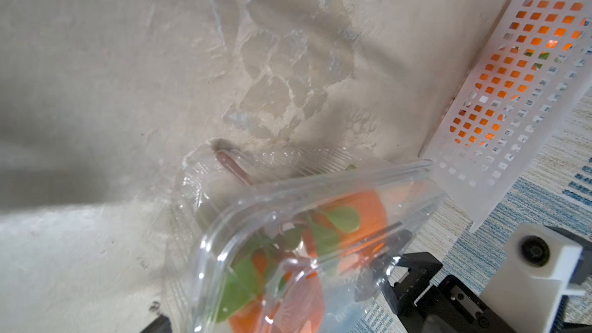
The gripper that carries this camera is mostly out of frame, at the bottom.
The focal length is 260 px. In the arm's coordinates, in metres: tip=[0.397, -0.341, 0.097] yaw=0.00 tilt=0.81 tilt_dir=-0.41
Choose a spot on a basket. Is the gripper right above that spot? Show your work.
Basket: pixel (471, 190)
Going straight down, the gripper lands at: (201, 210)
Offset right in the picture ~ 0.273 m
Offset up in the picture ~ -0.114 m, ignoring height (the point only appears above the landing spot because of the viewpoint)
Picture right, in the arm's axes = (cos(yaw), sin(yaw)) = (cos(0.00), sin(0.00)) = (1.000, 0.000)
Picture up, in the arm's axes = (-sin(yaw), cos(yaw)) = (0.000, 1.000)
Move = offset right * picture right + offset up * picture up = 0.273 * (1.000, 0.000) + (-0.114) * (0.000, 1.000) = (0.273, -0.114) m
Goal = tip + move = (0.397, -0.341) + (0.273, -0.114) = (0.670, -0.455) m
Distance to move = sqrt(0.273**2 + (-0.114)**2) = 0.296 m
Lined up (within 0.02 m)? 0.296 >= 0.02, so no
